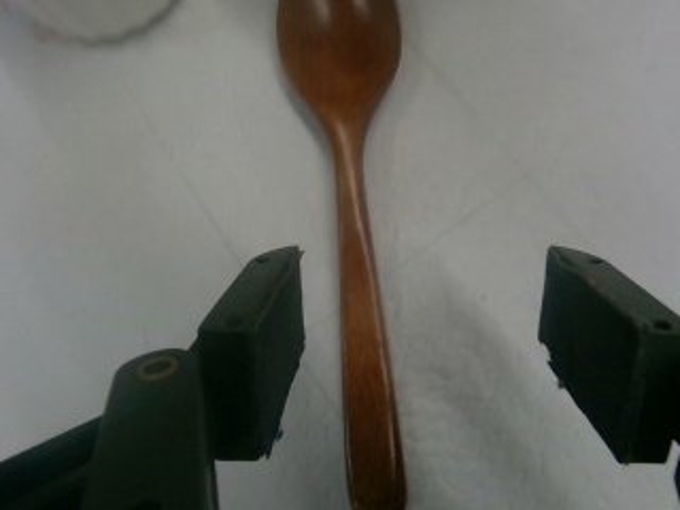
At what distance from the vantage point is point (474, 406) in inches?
5.21

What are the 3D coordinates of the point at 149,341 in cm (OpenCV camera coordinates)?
(-5.9, 2.7, 14.9)

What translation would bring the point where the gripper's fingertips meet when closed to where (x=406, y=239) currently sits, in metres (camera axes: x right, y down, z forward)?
(0.003, -0.011, 0.035)

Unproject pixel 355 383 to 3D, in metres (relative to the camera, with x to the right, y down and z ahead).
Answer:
(0.005, 0.037, 0.133)

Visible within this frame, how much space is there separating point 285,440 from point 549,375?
0.080 metres

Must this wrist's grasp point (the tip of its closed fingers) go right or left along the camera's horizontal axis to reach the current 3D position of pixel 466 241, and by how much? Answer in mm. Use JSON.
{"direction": "right", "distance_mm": 21}

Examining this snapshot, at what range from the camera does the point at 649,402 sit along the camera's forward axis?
0.066m

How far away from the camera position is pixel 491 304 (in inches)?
5.45

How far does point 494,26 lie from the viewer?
161 mm

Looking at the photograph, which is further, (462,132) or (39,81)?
(39,81)

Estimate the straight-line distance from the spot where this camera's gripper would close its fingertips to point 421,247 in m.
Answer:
0.036

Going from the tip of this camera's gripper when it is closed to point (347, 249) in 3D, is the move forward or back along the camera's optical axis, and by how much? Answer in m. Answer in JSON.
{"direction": "forward", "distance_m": 0.031}

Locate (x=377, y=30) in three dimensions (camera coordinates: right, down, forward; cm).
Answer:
(1.2, -7.4, 15.0)

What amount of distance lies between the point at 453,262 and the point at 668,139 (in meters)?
0.084

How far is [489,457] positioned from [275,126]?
4.94 inches

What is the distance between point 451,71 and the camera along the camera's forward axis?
0.158 metres

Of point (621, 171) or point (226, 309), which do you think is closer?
point (226, 309)

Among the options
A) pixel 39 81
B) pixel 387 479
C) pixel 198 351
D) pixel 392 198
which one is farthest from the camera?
pixel 39 81

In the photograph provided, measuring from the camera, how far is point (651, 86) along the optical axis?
0.148 m

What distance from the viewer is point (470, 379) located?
0.134m

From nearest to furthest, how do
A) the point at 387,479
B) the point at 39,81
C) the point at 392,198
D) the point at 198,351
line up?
the point at 198,351 → the point at 387,479 → the point at 392,198 → the point at 39,81

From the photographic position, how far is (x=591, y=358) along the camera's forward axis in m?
0.077

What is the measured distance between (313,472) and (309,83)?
121 mm

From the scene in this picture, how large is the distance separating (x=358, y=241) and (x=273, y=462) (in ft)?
0.228

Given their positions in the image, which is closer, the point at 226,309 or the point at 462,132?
the point at 226,309

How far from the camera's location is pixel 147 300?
15.2 cm

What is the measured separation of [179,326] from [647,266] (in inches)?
5.80
